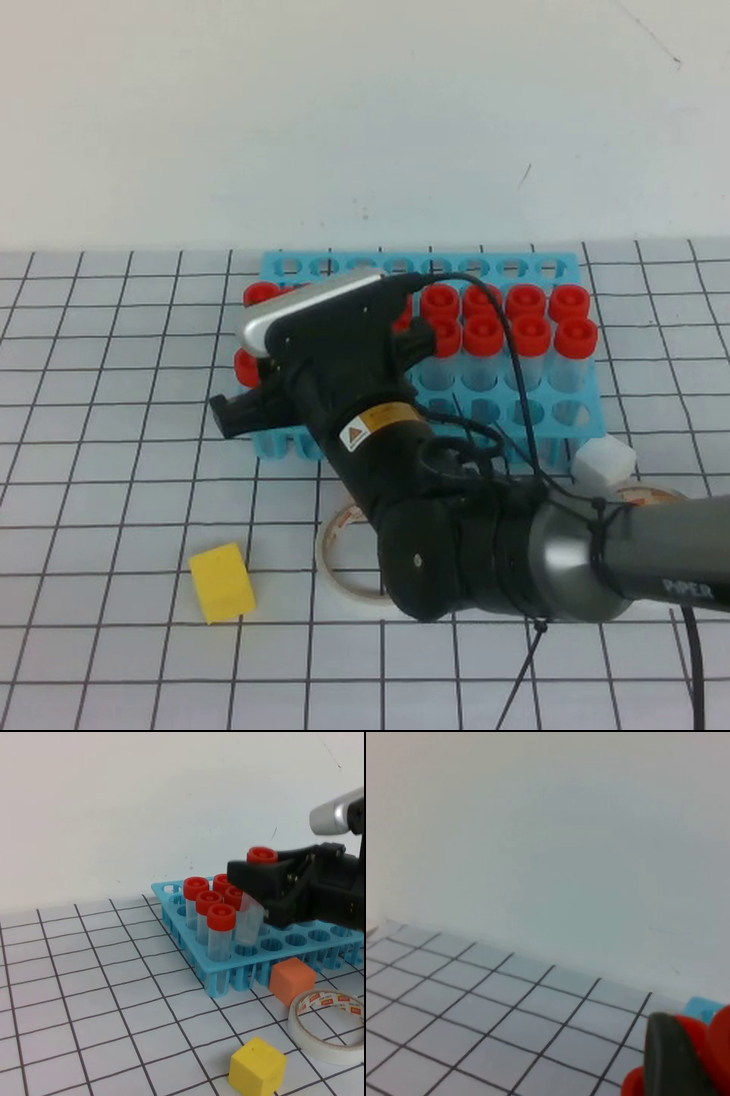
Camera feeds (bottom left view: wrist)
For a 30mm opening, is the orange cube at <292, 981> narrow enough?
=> no
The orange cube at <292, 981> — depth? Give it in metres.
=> 0.488m
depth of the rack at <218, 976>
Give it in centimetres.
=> 48.8cm
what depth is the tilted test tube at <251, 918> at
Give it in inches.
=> 18.5in
